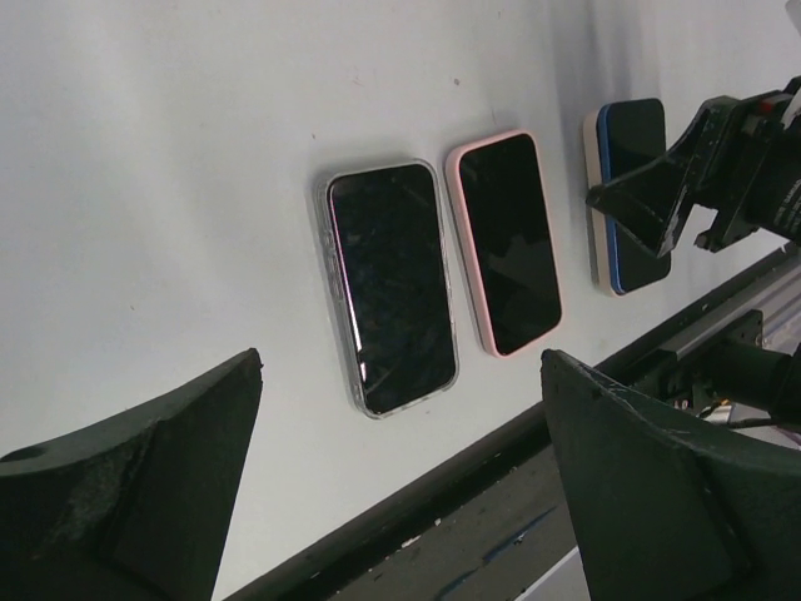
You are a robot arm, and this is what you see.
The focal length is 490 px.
- the blue phone near (623, 134) approach depth from fingertips: 25 cm
- forward fingertip travel left to the pink case near (452, 165): 18 cm
- sideways offset of the glossy phone near (496, 188) from fingertips: right: 6 cm
- lateral move to align with the blue phone near (623, 134): right: 17 cm
- side offset from the fingertips to the pink case near (452, 165): right: 3 cm
- remaining stroke from the jaw tips to the glossy phone near (496, 188): 18 cm
